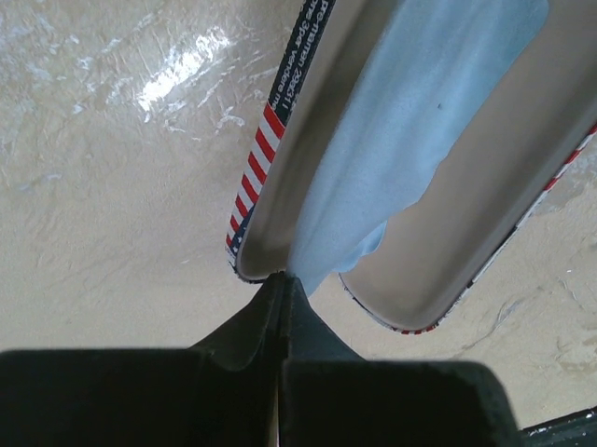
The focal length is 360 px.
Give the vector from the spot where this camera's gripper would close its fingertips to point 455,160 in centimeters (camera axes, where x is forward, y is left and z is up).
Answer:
(0.1, -7.1, 5.2)

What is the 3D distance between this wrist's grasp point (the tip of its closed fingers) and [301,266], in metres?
0.011

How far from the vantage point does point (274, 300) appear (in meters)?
0.115

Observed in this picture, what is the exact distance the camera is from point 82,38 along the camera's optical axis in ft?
0.471

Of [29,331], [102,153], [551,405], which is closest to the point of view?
[102,153]

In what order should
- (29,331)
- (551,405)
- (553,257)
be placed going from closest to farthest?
(553,257) < (29,331) < (551,405)

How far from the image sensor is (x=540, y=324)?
0.215 meters

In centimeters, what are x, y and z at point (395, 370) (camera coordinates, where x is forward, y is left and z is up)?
(3.3, -0.8, -1.3)

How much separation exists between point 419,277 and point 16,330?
24.4 cm

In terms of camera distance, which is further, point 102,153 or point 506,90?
point 102,153

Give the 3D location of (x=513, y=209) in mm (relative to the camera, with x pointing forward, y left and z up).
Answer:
(131, -76, 6)

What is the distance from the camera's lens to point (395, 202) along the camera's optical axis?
0.503ft

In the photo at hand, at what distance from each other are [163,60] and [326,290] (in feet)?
0.451

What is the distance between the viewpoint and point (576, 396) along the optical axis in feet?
0.808

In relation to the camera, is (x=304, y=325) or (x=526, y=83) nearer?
(x=304, y=325)

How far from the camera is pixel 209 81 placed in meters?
0.151

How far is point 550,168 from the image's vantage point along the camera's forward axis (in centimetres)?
12.1

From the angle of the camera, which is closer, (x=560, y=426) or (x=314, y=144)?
(x=314, y=144)

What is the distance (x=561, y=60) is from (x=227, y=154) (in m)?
0.135

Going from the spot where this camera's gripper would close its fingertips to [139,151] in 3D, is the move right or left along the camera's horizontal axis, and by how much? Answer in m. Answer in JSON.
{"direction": "left", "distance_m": 0.068}

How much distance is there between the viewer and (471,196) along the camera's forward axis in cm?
15.0

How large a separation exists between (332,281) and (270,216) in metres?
0.080

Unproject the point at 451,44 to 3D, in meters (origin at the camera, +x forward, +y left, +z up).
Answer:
(0.124, -0.051, 0.063)

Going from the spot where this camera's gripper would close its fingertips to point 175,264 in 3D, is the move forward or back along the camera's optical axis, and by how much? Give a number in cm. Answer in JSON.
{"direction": "forward", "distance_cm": 5.0}

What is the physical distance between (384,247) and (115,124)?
134mm

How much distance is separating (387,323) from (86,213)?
15.8 centimetres

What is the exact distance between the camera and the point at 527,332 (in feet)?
0.716
